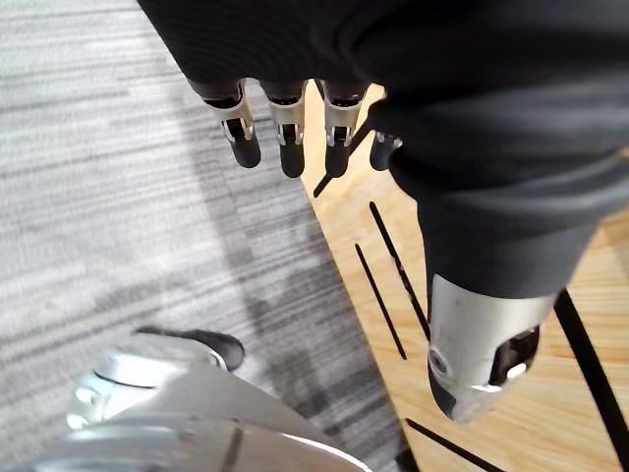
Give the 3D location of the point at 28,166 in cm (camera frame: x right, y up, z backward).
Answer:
(-54.9, 14.6, -54.8)

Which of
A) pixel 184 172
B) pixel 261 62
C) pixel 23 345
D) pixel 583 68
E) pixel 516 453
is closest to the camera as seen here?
pixel 583 68

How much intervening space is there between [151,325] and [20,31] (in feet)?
2.226

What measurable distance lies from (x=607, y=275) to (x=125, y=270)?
66.3cm

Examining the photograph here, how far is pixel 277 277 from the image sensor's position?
643mm

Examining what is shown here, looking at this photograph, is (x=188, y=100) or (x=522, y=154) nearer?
(x=522, y=154)

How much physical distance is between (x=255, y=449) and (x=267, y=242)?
1.719 feet

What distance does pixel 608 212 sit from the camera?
0.054 meters

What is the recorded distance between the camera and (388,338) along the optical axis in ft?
1.679

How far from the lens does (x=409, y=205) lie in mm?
360

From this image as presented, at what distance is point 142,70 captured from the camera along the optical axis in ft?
2.182

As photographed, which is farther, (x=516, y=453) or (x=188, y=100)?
(x=188, y=100)

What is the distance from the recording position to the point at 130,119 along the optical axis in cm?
63.0

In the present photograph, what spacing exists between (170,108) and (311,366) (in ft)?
2.106

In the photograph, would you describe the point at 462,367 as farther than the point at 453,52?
Yes

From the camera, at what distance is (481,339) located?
0.078m

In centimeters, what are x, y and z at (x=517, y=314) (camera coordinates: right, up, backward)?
(4.6, -1.6, -7.0)

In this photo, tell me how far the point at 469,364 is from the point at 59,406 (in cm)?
65.3

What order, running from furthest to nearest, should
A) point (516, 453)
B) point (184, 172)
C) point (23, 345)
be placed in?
point (184, 172), point (23, 345), point (516, 453)

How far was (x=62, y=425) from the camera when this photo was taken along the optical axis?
1.553 ft

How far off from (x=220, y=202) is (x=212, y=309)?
0.228m

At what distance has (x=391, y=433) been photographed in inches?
25.57

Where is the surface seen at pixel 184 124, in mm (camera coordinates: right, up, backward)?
(-309, 269, -662)
